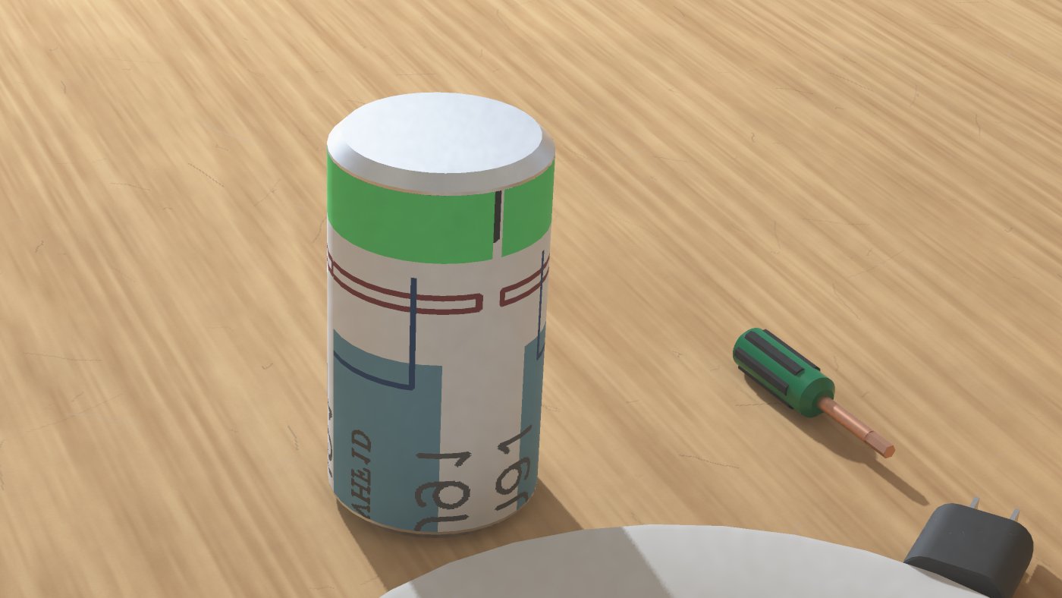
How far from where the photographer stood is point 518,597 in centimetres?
57.4

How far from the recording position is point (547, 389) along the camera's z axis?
0.700 metres

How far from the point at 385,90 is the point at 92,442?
31.4 centimetres

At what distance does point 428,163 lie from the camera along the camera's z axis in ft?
1.859

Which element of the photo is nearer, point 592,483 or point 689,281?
point 592,483

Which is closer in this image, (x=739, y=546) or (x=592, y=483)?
(x=739, y=546)

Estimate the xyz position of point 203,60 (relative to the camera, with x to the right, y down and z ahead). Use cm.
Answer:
(-15.3, -11.2, 95.1)

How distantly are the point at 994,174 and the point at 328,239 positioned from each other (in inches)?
15.16

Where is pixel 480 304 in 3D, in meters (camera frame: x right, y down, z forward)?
(-0.014, 0.002, 0.579)

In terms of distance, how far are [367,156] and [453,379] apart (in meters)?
0.070

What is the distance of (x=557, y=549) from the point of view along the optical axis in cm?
59.2

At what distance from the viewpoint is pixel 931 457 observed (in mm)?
673

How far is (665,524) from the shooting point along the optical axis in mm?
631

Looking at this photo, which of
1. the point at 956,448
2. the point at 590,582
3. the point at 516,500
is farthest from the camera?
the point at 956,448

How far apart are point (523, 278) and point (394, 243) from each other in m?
0.040

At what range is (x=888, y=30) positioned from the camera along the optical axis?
1.027 meters

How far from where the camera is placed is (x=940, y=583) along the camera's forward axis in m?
0.584
